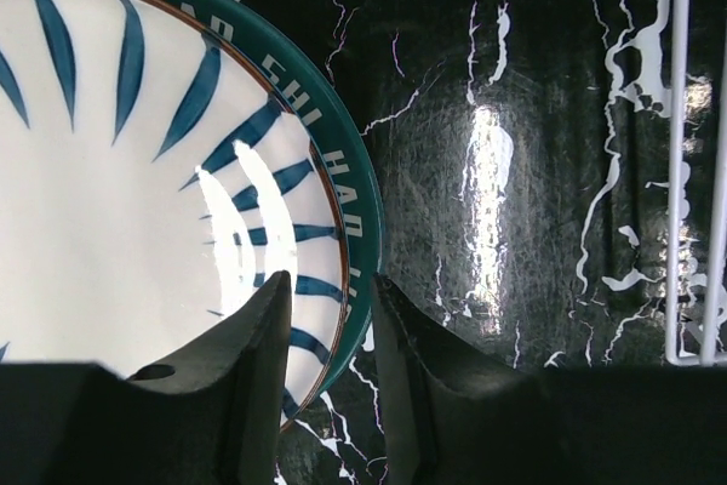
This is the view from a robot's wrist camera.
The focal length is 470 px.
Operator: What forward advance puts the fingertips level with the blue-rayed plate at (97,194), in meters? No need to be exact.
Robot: 0.04 m along the approach axis.
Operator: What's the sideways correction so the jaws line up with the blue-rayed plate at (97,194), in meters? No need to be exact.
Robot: I'd say 0.09 m left.
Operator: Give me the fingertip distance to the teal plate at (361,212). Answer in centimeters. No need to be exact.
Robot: The fingertips are 3 cm from the teal plate at (361,212).
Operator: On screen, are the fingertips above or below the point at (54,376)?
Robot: The fingertips appear above the point at (54,376) in the 2D image.
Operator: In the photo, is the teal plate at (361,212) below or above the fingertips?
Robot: The teal plate at (361,212) appears above the fingertips in the photo.
